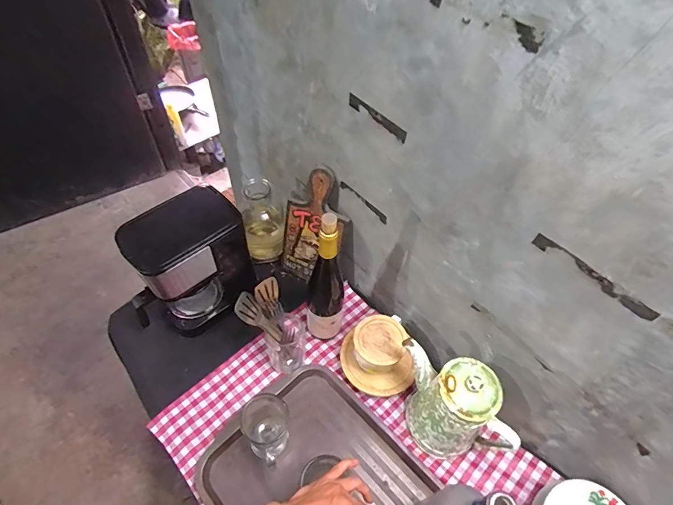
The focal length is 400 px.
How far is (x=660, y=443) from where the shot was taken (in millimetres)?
515

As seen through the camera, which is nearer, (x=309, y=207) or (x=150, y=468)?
(x=309, y=207)

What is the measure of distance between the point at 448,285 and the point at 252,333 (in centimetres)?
41.9

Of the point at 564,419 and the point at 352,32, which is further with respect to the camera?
the point at 564,419

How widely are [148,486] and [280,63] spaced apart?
1.275 metres

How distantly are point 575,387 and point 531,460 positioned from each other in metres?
0.226

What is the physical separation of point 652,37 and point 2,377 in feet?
5.860

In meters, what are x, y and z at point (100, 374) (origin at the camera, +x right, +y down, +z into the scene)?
(-0.811, 0.419, 1.360)

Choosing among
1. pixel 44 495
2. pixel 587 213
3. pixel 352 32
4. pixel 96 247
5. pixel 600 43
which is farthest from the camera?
pixel 96 247

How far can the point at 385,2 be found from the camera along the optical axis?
1.605ft

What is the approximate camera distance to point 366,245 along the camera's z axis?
2.657 ft

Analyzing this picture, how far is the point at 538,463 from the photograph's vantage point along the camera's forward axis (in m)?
0.703

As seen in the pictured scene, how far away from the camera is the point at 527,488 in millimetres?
676

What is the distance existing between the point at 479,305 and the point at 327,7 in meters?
0.511

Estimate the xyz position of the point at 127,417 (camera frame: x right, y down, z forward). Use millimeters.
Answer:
(-689, 543, 1301)

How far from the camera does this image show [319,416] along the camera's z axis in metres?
0.751

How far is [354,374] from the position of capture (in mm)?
777

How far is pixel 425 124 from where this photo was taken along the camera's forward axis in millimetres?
533

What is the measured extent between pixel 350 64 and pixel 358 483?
605 mm

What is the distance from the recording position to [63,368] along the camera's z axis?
53.49 inches

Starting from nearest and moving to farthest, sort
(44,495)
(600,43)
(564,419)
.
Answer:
(600,43) < (564,419) < (44,495)

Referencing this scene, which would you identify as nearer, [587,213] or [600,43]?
[600,43]

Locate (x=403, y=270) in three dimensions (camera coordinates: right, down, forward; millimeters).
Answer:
(130, 34, 762)
